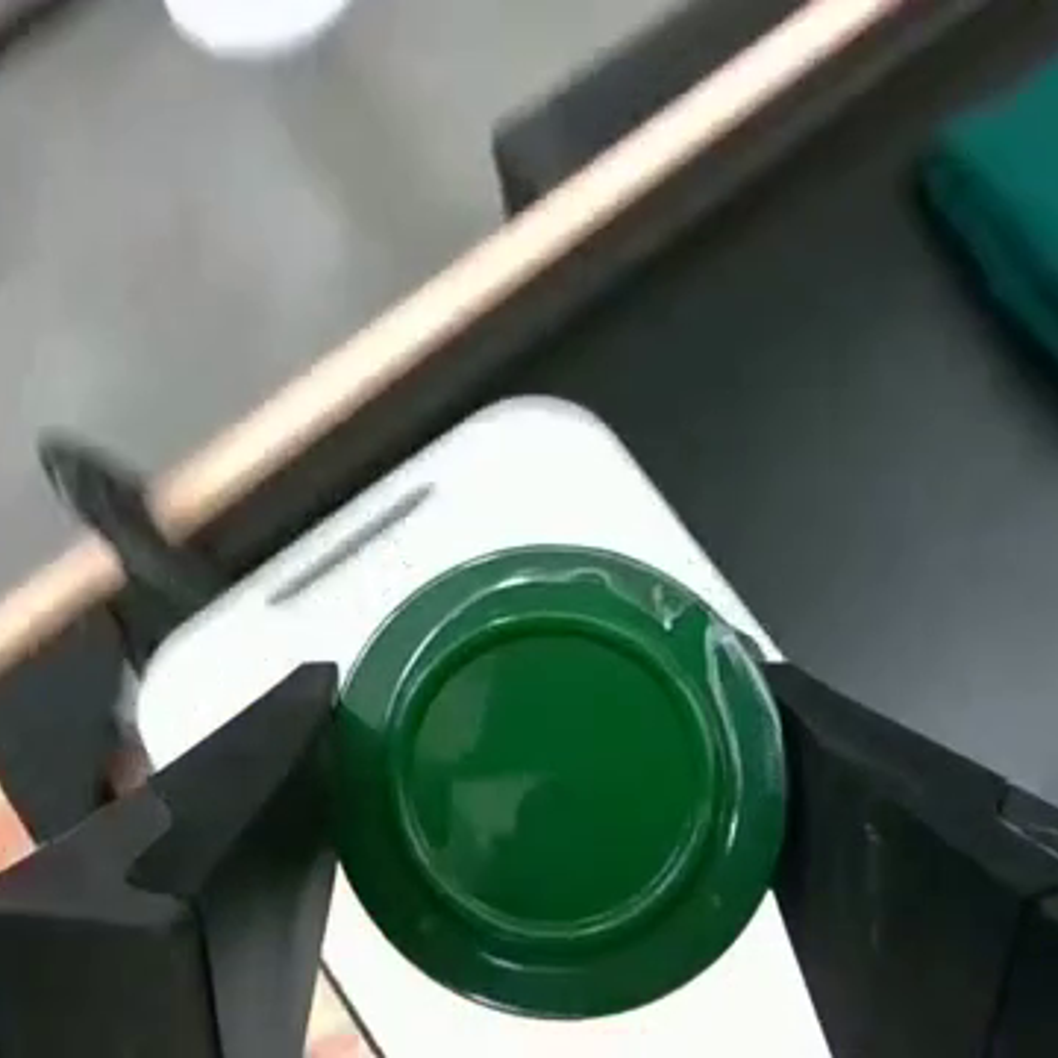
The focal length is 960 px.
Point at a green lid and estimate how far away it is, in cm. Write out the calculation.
Pixel: (559, 762)
Opposite edges: (339, 781), (783, 781)
Span in pixels = 783 - 339 = 444 px
Physical span ~ 4.2 cm
Depth = focal length * physical span / span in pixels = 960 * 4.2 / 444 = 9.1 cm
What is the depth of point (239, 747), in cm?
8.2
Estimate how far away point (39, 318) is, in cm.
130.6
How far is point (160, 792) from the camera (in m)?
0.073
